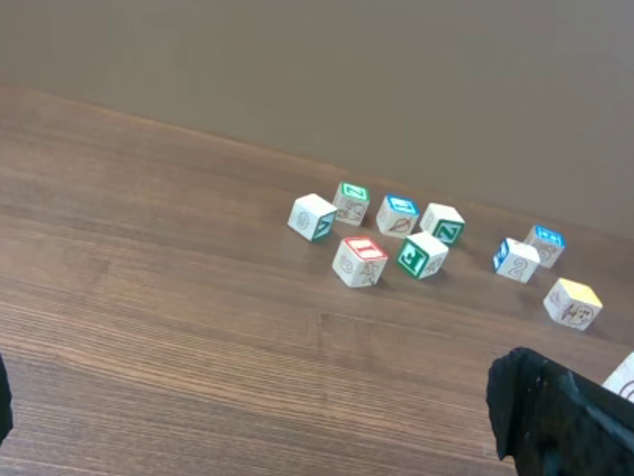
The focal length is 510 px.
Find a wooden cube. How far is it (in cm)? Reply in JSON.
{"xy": [572, 301], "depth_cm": 44.4}
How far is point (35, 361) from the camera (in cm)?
28.6
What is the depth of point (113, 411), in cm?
27.2
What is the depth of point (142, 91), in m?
0.604
